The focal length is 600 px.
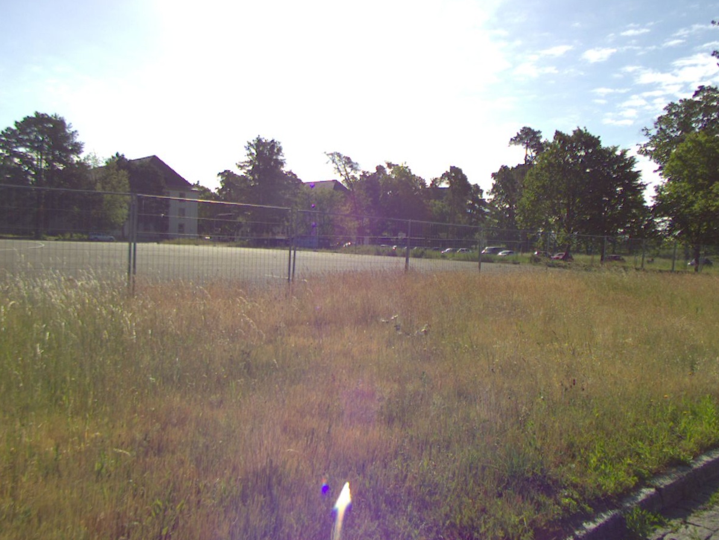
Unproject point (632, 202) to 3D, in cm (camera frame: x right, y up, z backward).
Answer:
(2178, 521, -4996)

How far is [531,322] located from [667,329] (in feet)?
6.17

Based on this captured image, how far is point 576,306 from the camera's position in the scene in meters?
9.57

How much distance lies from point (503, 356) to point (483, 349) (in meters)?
0.28

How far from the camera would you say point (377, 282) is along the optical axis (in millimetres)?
10550

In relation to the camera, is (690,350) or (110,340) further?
(690,350)

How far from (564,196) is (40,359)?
2191 inches

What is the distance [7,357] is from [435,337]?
4326mm

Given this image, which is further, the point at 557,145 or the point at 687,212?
the point at 557,145

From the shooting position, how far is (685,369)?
666 centimetres

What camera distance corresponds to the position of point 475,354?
642 cm

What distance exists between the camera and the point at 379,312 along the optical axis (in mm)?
9283

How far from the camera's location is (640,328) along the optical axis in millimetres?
8308

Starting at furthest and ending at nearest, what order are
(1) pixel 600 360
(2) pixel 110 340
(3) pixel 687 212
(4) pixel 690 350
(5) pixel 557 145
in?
(5) pixel 557 145, (3) pixel 687 212, (4) pixel 690 350, (1) pixel 600 360, (2) pixel 110 340

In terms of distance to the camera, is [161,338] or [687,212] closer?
[161,338]

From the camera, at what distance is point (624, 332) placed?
813 cm

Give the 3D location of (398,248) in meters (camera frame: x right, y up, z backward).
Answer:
(4.20, 2.31, -67.20)

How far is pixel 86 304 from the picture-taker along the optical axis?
5.49 m

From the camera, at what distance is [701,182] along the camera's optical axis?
45.6 metres

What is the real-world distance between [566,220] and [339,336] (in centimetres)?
4724

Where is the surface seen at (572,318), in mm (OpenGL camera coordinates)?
(3029, -663, -8877)

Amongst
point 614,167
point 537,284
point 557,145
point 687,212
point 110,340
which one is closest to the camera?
point 110,340

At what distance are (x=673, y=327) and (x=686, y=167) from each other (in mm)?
43650
